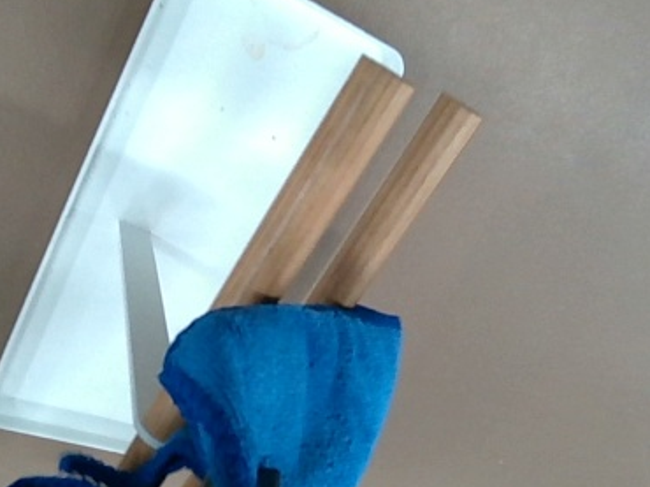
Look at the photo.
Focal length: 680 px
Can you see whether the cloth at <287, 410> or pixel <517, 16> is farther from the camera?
It's pixel <517, 16>.

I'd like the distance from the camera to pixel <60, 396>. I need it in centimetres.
Estimated at 32.8 cm.

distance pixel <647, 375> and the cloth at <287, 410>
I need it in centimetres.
It's about 36.8 cm.

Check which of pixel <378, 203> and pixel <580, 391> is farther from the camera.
I'd go with pixel <580, 391>.

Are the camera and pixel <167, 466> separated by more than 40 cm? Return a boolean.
false

